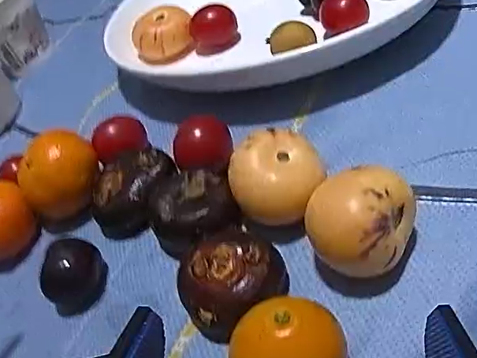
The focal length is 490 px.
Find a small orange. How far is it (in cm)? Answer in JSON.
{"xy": [288, 352], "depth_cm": 13.4}
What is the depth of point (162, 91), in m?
0.306
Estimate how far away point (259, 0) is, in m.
0.354
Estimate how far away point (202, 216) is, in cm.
19.7
